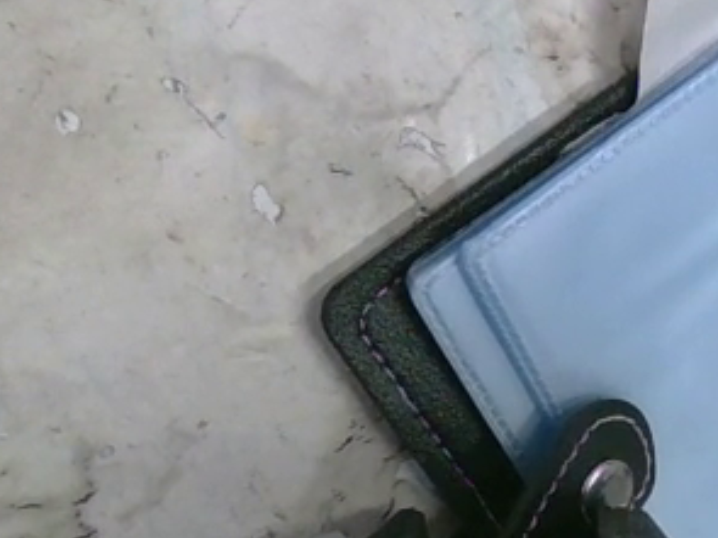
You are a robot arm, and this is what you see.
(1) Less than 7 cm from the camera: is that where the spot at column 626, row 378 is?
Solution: no
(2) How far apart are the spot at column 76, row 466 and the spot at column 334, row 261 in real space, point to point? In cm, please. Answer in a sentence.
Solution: I'd say 4.0 cm.
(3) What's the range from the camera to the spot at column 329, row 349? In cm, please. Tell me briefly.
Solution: 13.9 cm from the camera.
